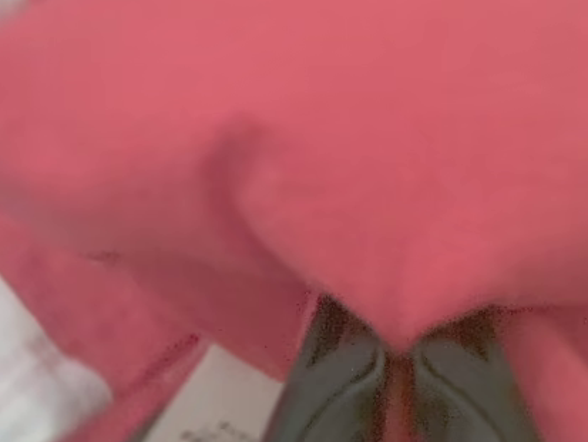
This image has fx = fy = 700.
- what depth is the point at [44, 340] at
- Approximately 5.9 inches
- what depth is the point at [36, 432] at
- Approximately 5.5 inches
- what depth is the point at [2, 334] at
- Approximately 5.8 inches
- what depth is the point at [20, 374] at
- Approximately 5.7 inches
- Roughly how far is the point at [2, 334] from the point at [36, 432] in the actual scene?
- Approximately 0.8 inches
